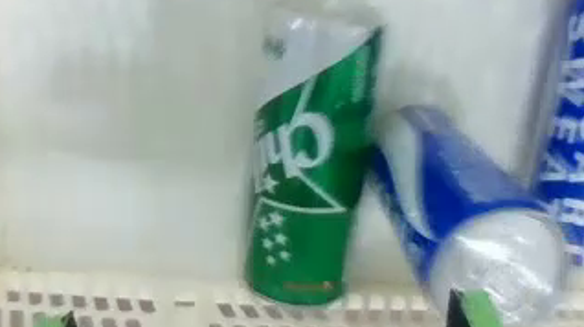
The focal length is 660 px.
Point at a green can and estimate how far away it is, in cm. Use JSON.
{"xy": [311, 138], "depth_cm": 28.3}
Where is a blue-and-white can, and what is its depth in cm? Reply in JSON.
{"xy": [474, 230], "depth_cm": 19.9}
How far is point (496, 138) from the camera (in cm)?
32.2
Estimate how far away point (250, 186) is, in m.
0.33
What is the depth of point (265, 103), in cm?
29.1
